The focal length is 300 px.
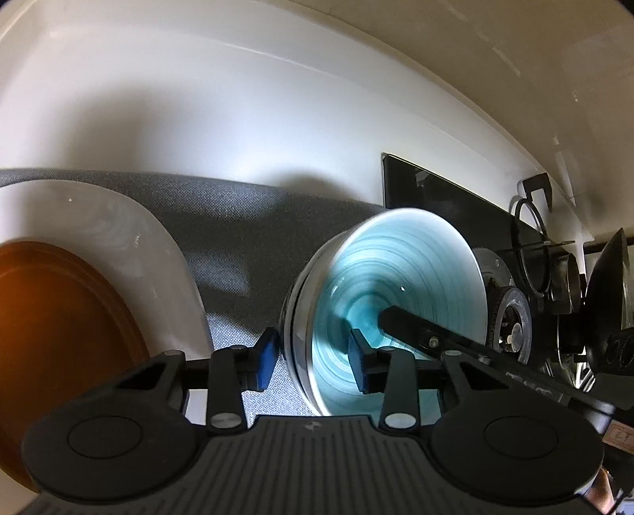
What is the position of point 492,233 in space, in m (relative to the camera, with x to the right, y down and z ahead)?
(0.232, -0.041, 0.330)

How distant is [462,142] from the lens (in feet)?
1.080

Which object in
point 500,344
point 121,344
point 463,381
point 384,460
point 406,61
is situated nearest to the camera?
point 384,460

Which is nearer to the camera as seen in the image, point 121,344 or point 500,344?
point 121,344

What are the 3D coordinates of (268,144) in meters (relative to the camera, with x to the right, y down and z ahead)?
(-0.034, -0.091, 0.206)

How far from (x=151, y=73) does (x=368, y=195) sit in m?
0.211

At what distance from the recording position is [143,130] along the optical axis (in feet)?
0.538

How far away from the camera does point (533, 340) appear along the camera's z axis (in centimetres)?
37.3

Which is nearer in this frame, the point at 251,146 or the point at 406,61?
the point at 251,146

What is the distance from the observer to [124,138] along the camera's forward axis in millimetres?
157

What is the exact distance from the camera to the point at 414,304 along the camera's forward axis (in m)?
0.188

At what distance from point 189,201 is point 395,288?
14.4 centimetres

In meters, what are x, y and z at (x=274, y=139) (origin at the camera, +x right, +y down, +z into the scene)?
(-0.030, -0.096, 0.209)

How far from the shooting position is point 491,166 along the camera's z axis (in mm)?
360

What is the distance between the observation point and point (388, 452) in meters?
0.050

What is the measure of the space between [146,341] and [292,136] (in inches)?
7.07

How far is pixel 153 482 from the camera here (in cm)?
3.8

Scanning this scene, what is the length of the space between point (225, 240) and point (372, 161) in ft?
0.502

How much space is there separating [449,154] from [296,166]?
0.213m

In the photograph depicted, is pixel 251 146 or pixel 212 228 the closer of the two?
pixel 212 228

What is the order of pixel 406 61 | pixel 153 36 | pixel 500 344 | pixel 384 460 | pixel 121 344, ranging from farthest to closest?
pixel 500 344 → pixel 406 61 → pixel 153 36 → pixel 121 344 → pixel 384 460

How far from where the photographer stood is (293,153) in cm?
21.5

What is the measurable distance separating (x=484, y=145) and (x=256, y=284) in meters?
0.354
